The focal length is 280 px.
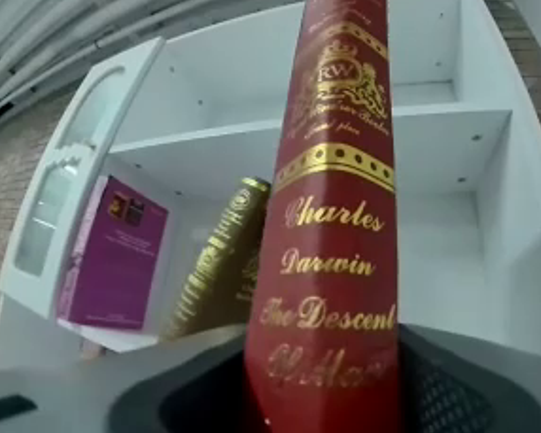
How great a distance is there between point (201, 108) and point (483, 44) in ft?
2.344

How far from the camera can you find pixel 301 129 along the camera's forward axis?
101mm

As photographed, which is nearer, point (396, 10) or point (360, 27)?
point (360, 27)

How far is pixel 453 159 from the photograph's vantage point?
35.9cm

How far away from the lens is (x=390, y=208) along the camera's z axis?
90 millimetres

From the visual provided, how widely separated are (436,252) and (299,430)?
0.472 meters

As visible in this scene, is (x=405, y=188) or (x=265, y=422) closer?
(x=265, y=422)

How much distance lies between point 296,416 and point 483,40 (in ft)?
1.676

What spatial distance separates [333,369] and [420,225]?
18.77 inches

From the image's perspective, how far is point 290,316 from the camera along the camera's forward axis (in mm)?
80

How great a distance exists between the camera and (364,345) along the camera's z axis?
7.4 cm

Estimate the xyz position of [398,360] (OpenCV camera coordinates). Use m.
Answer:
(0.038, 0.047, 0.080)

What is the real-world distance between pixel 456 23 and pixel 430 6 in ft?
0.226

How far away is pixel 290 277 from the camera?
84 mm

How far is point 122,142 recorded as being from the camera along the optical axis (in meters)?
0.569

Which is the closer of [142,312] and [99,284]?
[99,284]

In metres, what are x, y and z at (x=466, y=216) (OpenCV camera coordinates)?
(0.348, 0.006, 0.438)

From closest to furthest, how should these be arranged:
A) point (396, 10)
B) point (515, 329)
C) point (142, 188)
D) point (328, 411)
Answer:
point (328, 411) < point (515, 329) < point (396, 10) < point (142, 188)

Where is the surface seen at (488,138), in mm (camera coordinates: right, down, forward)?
(287, -100, 300)

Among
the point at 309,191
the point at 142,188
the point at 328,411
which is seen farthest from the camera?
the point at 142,188

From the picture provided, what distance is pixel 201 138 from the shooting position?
443mm

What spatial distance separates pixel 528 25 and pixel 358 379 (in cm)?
113.5

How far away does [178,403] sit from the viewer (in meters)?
0.065
